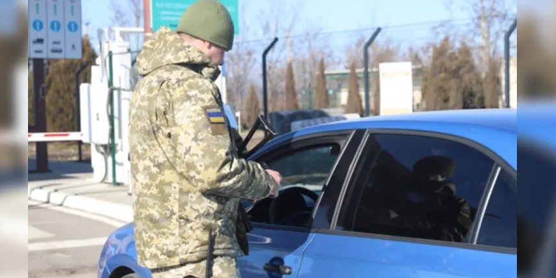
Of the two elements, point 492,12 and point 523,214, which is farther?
point 492,12

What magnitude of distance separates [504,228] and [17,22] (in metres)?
1.84

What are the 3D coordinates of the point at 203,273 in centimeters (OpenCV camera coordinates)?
(-28, 51, 269)

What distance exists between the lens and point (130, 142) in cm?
283

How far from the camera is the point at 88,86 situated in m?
14.9

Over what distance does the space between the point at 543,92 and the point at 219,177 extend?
1.52 meters

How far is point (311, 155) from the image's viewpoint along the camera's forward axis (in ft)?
19.2

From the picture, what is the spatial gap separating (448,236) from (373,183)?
0.42 meters

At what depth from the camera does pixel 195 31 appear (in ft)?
8.91

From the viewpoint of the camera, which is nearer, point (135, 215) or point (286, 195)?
point (135, 215)

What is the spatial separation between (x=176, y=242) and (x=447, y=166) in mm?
1404

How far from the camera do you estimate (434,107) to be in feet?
53.3

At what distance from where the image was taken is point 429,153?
11.2 ft

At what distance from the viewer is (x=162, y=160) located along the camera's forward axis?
8.79ft

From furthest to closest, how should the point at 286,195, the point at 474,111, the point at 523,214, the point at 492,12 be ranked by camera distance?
1. the point at 492,12
2. the point at 286,195
3. the point at 474,111
4. the point at 523,214

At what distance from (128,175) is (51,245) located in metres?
4.78

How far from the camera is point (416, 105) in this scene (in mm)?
16442

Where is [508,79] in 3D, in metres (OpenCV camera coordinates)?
(3.53, -0.92, 10.93)

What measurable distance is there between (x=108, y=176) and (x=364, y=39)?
21.3 ft

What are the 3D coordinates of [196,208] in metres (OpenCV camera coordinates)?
(-0.30, 0.26, 2.65)

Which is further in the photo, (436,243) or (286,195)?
(286,195)

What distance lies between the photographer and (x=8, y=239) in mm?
1657

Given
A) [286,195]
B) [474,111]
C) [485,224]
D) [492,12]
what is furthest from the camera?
[492,12]
